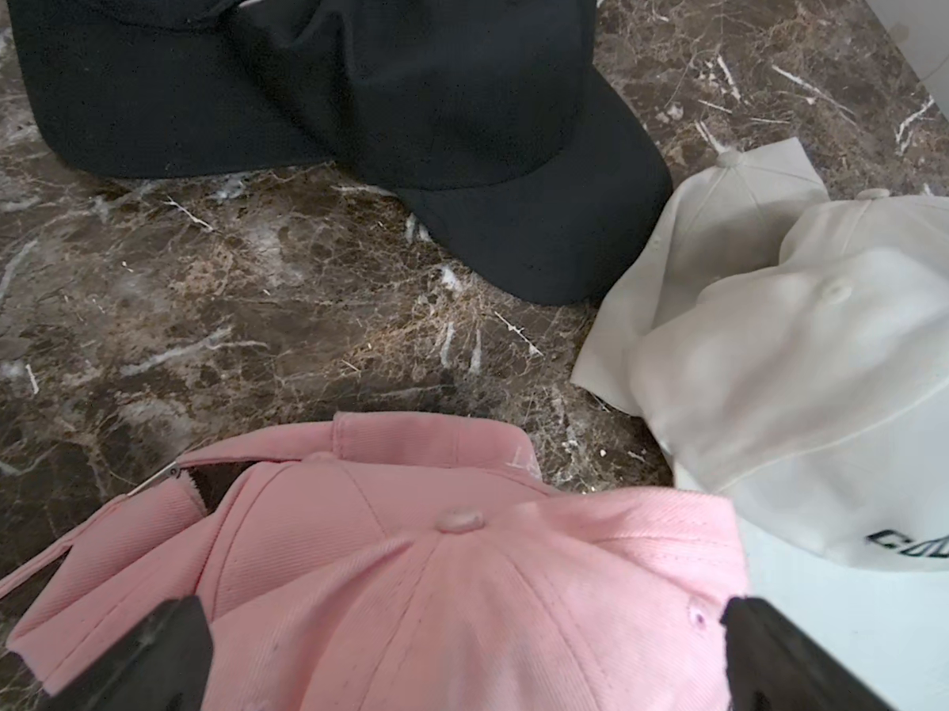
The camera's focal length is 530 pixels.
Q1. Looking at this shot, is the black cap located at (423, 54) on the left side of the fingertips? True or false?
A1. True.

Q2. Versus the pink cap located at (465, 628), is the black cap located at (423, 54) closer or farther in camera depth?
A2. Farther.

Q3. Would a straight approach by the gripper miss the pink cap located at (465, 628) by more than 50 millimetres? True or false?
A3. False.

